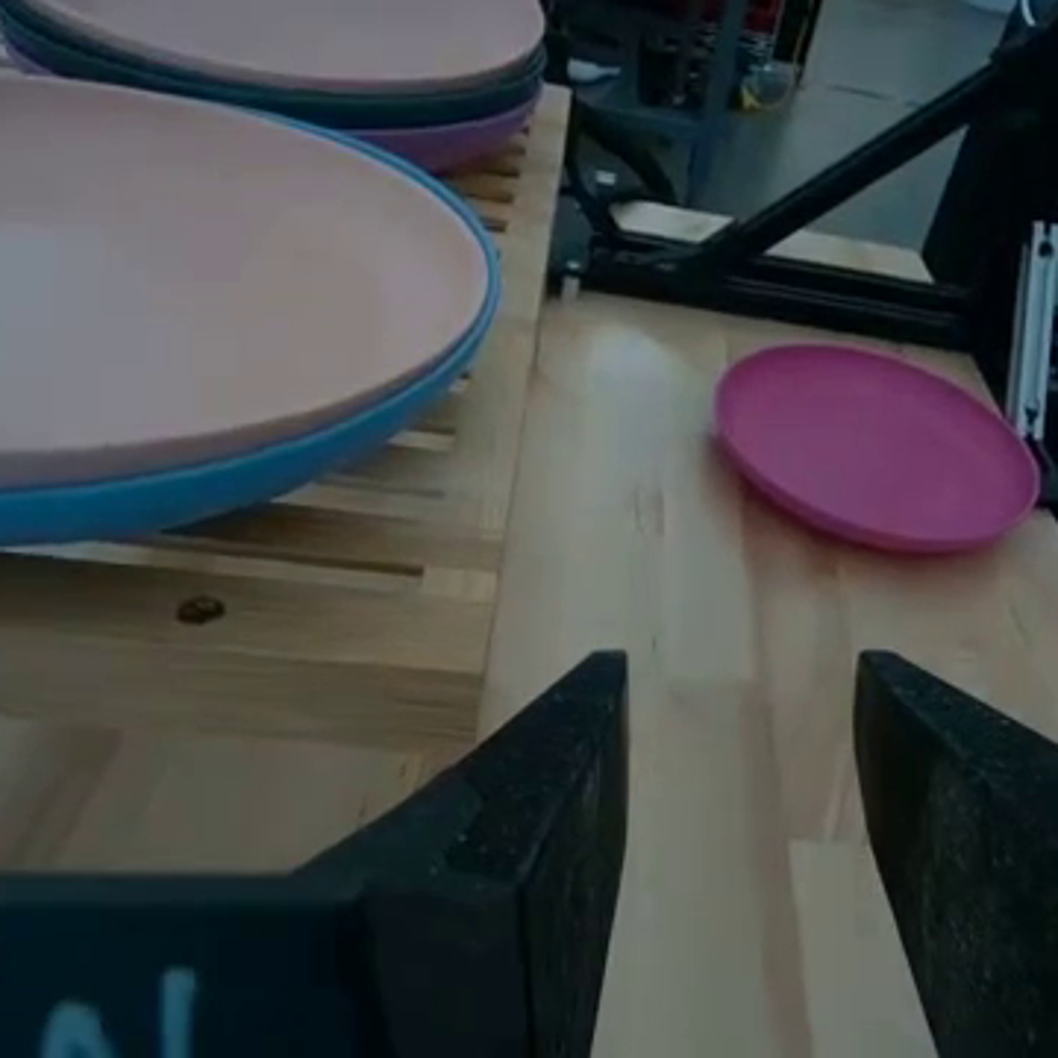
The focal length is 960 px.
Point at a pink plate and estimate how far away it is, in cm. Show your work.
Position in the image: (862, 442)
Edge pixels: (717, 388), (1026, 511)
Apparent size = sqrt((1026 - 717)**2 + (511 - 388)**2) = 333 px
Physical size ~ 19.8 cm
Depth = focal length * physical size / apparent size = 960 * 19.8 / 333 = 57.1 cm
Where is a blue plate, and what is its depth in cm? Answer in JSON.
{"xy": [145, 504], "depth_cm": 15.5}
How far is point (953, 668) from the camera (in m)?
0.462
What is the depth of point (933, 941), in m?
0.085
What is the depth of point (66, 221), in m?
0.246
